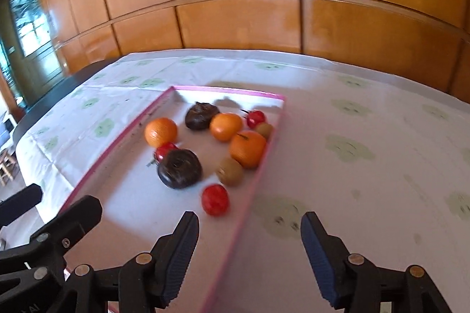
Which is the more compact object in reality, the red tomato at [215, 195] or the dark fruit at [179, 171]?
The red tomato.
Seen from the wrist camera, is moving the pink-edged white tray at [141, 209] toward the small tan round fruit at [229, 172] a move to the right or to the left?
Right.
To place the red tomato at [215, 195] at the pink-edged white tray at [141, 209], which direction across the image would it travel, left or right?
Left.
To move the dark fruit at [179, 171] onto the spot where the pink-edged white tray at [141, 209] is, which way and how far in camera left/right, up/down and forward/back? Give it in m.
0.043 meters to the left / 0.041 meters down / 0.003 meters back.
